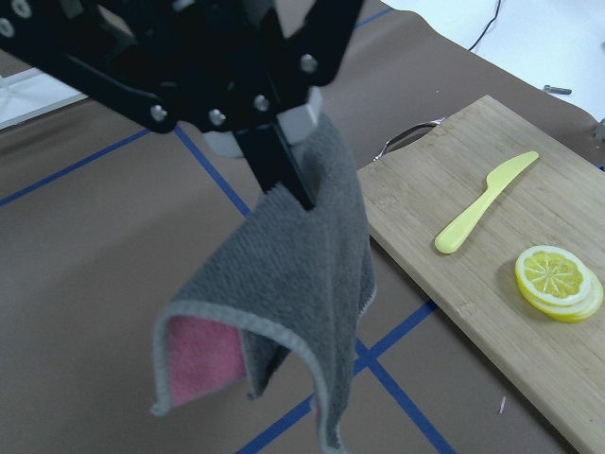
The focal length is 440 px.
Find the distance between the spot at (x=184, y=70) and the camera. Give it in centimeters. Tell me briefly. I'd say 14.9 centimeters.
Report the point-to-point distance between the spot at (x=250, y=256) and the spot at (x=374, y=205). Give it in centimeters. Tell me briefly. Somewhere around 32.0 centimeters.
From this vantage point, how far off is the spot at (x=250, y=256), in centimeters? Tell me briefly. Maybe 15.1 centimeters.
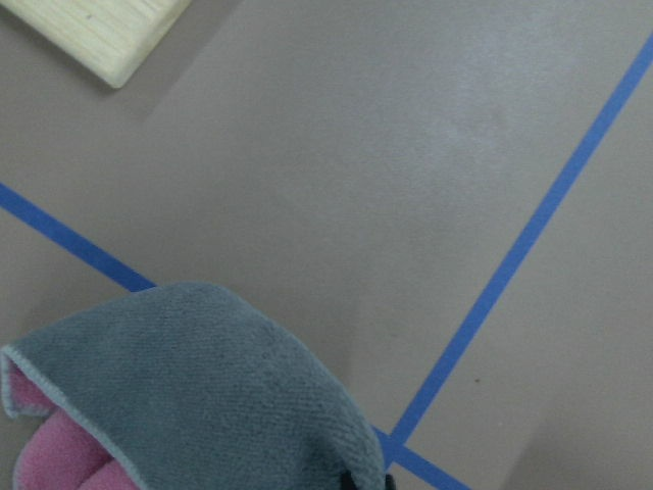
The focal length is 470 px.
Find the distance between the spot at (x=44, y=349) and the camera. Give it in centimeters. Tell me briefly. I'd say 20.8 centimeters.
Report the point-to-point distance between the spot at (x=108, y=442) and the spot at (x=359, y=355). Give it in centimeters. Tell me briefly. Somewhere around 12.7 centimeters.
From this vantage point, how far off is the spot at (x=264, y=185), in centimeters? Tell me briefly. Maybe 25.4 centimeters.
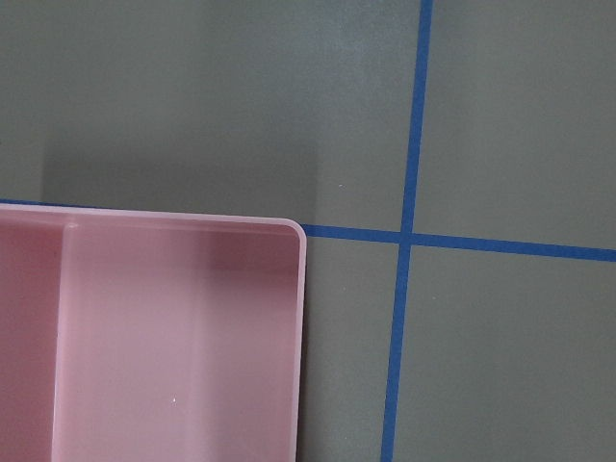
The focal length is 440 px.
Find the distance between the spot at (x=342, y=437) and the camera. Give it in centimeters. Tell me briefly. I'd say 38.7 centimeters.
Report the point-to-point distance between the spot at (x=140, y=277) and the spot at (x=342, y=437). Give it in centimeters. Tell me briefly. Somewhere around 22.8 centimeters.
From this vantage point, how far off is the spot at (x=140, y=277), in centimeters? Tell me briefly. Maybe 40.1 centimeters.
